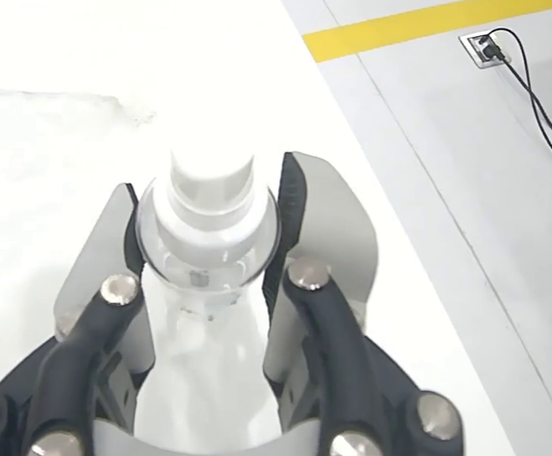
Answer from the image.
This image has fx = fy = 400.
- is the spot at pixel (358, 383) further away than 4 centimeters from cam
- Yes.
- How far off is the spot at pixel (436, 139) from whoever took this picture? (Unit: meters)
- Approx. 0.964 meters.
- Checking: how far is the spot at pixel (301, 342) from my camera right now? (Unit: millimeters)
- Approx. 88 millimeters.
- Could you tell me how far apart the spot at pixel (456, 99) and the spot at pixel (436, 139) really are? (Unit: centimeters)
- Approx. 13.4 centimeters.
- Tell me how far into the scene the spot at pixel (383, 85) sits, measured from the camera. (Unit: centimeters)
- Approx. 99.2 centimeters.
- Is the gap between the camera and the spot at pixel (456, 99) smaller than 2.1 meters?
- Yes.
